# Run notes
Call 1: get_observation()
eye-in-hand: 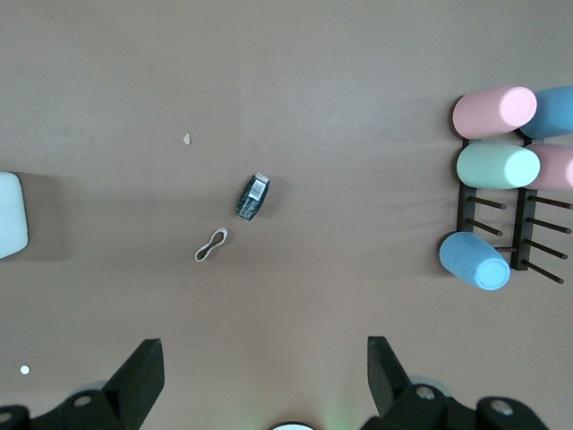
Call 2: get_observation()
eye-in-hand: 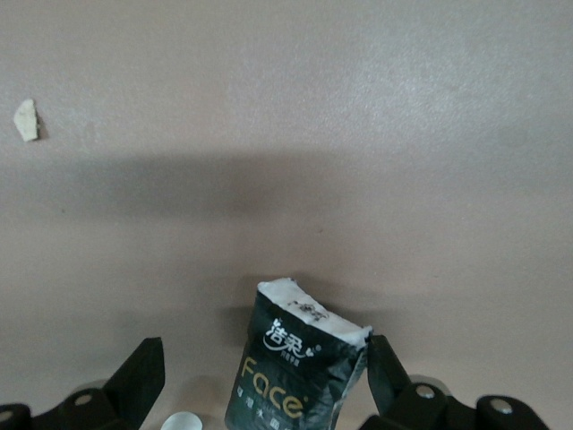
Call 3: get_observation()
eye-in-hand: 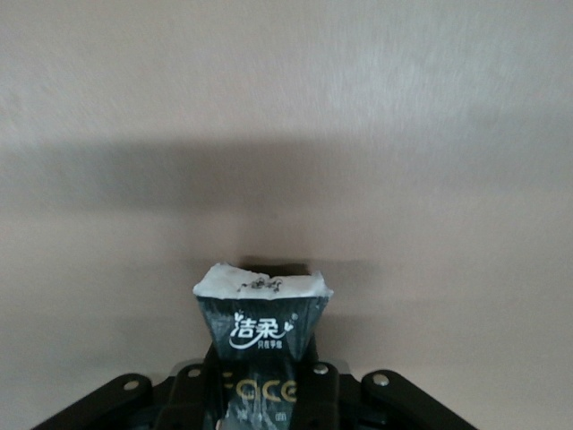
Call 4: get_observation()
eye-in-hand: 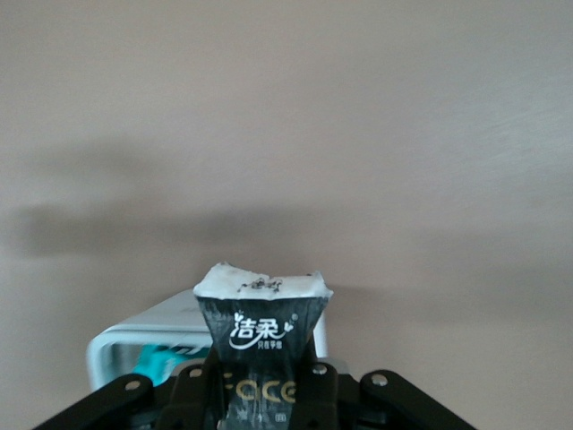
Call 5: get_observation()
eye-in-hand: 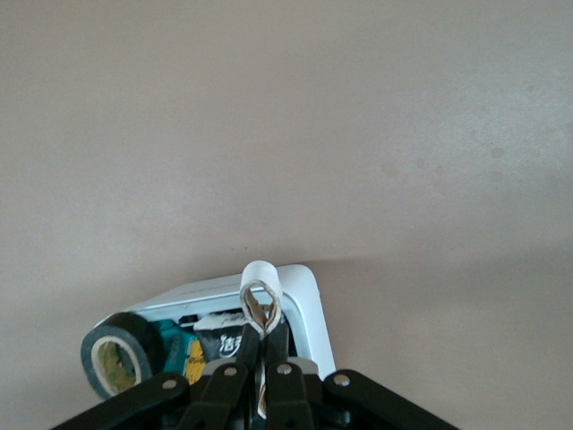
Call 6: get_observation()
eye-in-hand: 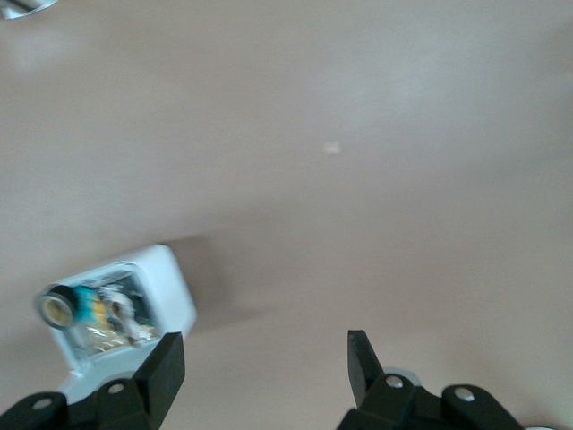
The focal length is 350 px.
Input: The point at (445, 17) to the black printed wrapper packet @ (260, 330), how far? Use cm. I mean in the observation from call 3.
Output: 13.1 centimetres
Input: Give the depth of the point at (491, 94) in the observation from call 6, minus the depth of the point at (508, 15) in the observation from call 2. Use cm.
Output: 35.7 centimetres
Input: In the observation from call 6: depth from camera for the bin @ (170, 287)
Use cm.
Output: 50.8 centimetres
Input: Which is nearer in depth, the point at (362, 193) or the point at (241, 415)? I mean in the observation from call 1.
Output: the point at (362, 193)
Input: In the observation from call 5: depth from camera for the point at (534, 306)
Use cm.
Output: 28.9 centimetres
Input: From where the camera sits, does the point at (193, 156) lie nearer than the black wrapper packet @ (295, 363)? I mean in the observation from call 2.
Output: no
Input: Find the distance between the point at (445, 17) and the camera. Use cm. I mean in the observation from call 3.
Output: 12.8 centimetres
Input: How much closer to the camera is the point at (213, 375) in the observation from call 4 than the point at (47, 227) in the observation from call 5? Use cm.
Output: 25.5 centimetres
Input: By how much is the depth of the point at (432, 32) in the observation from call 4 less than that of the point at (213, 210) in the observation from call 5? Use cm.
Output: 6.7 centimetres
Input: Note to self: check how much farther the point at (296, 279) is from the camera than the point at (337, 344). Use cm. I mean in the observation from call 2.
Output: 4.1 centimetres
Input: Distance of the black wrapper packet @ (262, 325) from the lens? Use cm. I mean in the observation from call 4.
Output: 11.4 centimetres
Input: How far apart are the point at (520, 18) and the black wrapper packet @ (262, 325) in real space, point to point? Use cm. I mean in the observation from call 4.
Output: 29.1 centimetres
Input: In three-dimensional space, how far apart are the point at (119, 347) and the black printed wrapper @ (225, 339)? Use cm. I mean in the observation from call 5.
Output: 7.7 centimetres
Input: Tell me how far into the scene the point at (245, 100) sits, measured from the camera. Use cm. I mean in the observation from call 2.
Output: 15.0 centimetres
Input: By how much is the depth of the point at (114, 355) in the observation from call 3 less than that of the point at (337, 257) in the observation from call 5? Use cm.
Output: 14.8 centimetres
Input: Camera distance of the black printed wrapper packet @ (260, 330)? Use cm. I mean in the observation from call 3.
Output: 11.4 centimetres
